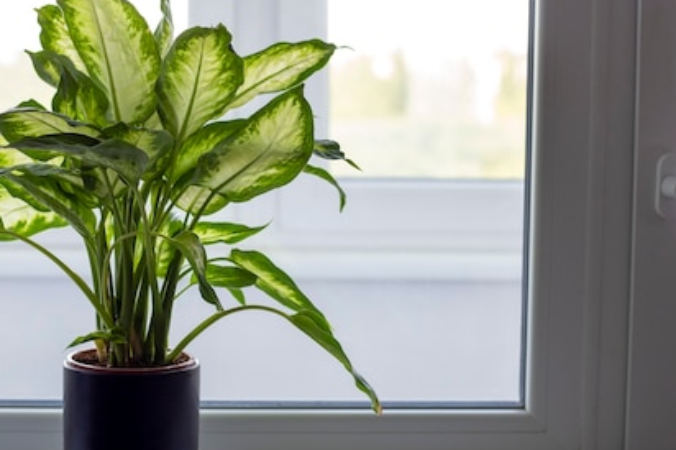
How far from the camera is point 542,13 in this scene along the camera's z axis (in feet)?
4.30

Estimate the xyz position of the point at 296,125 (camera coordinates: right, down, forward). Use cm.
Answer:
(-4, -10, 106)

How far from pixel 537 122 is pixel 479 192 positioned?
11 cm

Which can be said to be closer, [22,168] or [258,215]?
[22,168]

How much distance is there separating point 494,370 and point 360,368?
0.55 feet

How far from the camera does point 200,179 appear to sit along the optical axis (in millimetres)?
1078

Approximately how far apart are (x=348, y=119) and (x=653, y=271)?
41cm

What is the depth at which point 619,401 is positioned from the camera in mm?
1341

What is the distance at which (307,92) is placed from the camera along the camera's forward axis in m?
1.33

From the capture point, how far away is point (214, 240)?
1196mm

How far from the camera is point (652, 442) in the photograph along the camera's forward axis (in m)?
1.34

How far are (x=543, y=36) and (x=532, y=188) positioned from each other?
180 mm

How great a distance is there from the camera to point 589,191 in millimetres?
1323

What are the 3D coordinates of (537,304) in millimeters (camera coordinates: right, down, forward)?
(239, 95, 1331)

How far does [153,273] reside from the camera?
1110mm

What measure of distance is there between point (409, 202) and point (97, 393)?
46 cm

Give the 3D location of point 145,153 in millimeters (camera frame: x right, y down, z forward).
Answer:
(-176, -65, 993)

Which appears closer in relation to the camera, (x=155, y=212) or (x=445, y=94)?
(x=155, y=212)

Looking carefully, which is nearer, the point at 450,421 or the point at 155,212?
the point at 155,212

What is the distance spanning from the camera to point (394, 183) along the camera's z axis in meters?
1.34

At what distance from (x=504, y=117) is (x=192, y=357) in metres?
0.48
